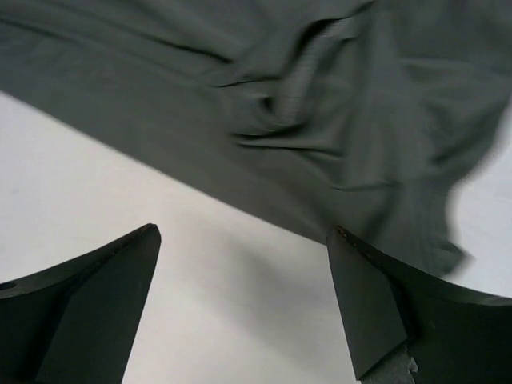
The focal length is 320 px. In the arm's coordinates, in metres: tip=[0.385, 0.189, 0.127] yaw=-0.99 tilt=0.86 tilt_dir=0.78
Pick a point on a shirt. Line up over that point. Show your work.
Shirt: at (304, 120)
Where the gripper would land: (281, 210)
Gap right in the image ≈ 0.019 m
Gap up in the image ≈ 0.069 m
Image right, in the arm's axes = (cos(yaw), sin(yaw)) = (cos(-0.99), sin(-0.99)) = (0.549, -0.836)
Image up, in the arm's axes = (-sin(yaw), cos(yaw)) = (0.836, 0.549)
Move = gap right × image right + gap up × image up = 0.019 × (0.549, -0.836) + 0.069 × (0.836, 0.549) = (0.068, 0.022) m
Goal = tip + move = (0.385, 0.189) + (0.068, 0.022) = (0.453, 0.211) m
Distance to move = √(0.068² + 0.022²) = 0.071 m
Lined up already (within 0.02 m)? 0.071 ≥ 0.02, so no
